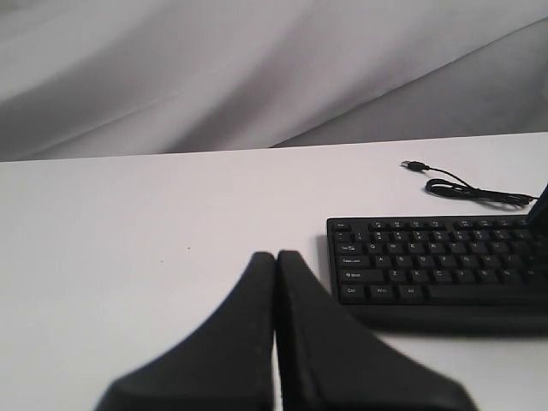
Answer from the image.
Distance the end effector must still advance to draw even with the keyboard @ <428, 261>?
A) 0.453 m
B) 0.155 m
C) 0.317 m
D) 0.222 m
D) 0.222 m
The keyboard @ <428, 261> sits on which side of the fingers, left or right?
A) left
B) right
B) right
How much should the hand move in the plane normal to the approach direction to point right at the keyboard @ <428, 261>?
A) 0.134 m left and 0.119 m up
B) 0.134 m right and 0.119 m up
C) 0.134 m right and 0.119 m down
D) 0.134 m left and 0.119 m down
C) 0.134 m right and 0.119 m down
